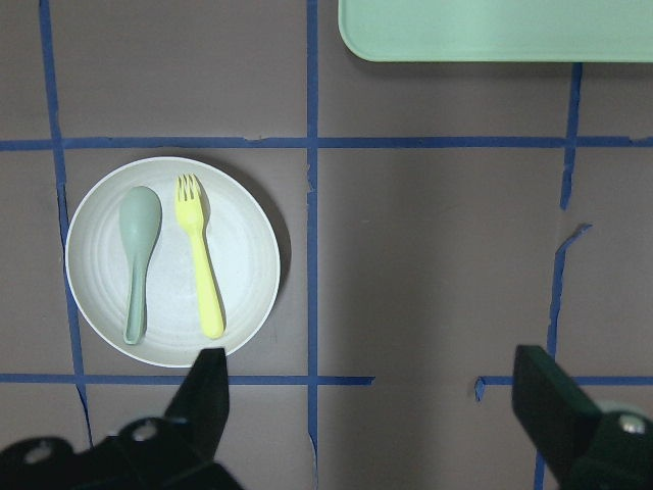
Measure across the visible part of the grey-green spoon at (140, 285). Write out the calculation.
Real size ≈ 14.8 cm
Endpoints: (140, 187), (140, 340)
Apparent size = 340 - 187 = 153 px
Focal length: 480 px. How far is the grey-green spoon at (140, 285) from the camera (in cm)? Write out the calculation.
Depth = focal length * real size / apparent size = 480 * 14.8 / 153 = 46.4 cm
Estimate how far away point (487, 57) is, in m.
0.41
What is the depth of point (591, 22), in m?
0.41
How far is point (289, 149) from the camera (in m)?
0.44
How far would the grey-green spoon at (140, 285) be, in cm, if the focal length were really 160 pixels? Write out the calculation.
Depth = focal length * real size / apparent size = 160 * 14.8 / 153 = 15.5 cm
